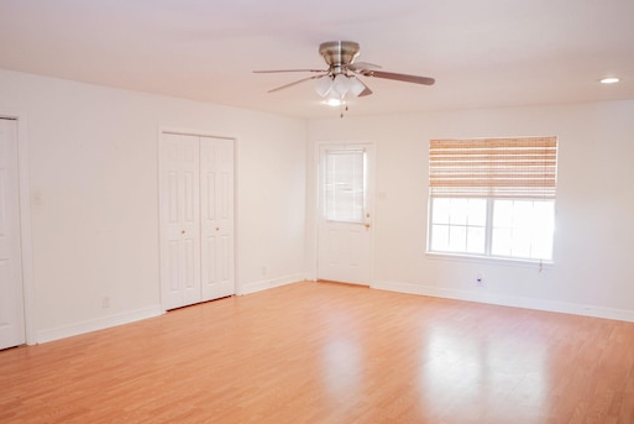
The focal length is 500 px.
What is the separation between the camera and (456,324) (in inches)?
211

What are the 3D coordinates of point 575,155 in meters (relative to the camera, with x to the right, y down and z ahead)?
(2.98, -0.65, 5.77)

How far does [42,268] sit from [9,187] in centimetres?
80

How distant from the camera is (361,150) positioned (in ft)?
23.7

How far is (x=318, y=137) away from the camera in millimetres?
7582

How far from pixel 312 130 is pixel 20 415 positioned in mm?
5491

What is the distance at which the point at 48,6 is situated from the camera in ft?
8.84

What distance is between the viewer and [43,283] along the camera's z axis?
4592mm

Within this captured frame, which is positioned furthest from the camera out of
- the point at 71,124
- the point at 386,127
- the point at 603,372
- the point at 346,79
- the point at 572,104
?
the point at 386,127

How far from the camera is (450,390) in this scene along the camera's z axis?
12.1 ft

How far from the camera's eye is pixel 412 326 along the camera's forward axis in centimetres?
524

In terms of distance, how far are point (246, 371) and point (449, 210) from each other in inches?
150

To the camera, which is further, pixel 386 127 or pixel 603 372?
pixel 386 127

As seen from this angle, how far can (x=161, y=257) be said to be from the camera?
561 centimetres

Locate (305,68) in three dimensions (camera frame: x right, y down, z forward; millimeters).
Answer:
(-92, -1173, 4092)

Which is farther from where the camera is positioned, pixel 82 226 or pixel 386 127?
pixel 386 127

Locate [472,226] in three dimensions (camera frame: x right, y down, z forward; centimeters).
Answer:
(204, 20, 652)

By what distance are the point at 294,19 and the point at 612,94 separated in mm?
3918

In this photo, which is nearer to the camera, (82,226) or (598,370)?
(598,370)

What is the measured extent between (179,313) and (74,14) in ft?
12.1

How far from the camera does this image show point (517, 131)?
6099 millimetres

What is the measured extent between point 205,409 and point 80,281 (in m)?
2.33

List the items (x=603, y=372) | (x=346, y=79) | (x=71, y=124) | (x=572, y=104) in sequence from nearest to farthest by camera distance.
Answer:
(x=346, y=79) → (x=603, y=372) → (x=71, y=124) → (x=572, y=104)
